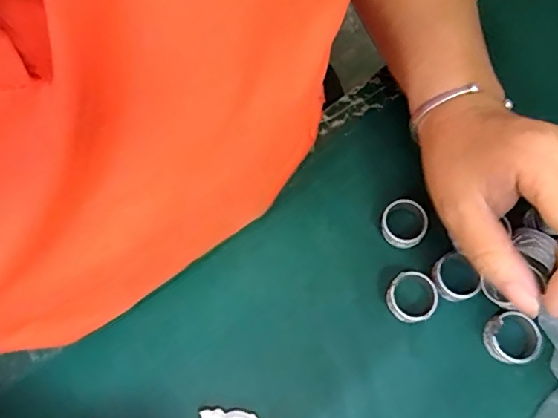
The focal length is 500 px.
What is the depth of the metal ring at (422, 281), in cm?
29.2
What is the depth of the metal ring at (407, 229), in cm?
31.0
